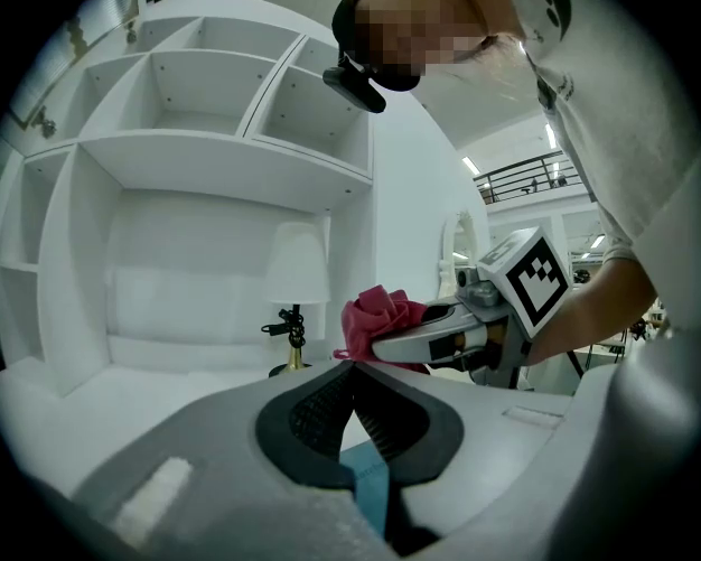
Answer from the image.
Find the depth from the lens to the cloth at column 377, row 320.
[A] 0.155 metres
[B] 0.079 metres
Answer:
A
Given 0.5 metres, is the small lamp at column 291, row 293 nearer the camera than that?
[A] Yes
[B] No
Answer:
A
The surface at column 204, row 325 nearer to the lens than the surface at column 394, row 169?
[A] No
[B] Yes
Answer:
B
